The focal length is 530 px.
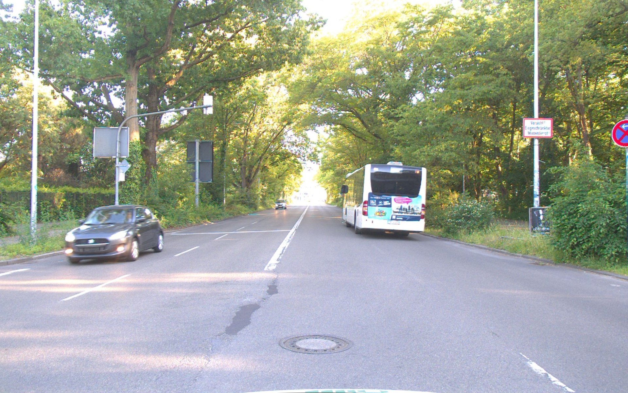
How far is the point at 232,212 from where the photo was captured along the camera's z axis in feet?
165

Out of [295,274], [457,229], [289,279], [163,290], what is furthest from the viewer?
[457,229]

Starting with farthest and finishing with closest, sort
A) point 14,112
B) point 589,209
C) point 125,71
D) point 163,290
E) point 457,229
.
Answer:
1. point 14,112
2. point 125,71
3. point 457,229
4. point 589,209
5. point 163,290

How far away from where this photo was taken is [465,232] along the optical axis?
2134cm

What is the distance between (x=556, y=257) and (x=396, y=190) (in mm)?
7556

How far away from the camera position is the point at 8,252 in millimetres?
15748

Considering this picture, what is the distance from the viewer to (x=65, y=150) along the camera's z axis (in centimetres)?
4550

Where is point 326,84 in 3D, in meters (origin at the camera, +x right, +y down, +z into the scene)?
(0.55, -7.31, 37.30)

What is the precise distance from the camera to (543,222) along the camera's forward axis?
14.4 meters

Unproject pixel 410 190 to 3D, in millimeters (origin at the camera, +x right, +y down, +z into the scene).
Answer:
(3545, -116, 20516)

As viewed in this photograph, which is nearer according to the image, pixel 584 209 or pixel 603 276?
pixel 603 276

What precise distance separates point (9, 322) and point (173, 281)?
138 inches

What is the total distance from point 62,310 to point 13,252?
403 inches

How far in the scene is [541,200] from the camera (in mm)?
33297

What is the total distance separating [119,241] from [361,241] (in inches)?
345

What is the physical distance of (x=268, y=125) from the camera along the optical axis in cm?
6765

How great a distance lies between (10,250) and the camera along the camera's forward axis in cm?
1610

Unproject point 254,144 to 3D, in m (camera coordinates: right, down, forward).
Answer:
(-7.96, -5.76, 65.03)

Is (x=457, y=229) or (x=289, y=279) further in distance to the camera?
(x=457, y=229)

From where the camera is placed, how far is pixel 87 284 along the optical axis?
411 inches

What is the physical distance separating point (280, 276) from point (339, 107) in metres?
30.7

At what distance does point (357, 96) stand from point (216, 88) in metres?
15.6

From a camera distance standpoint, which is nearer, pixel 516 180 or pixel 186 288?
pixel 186 288
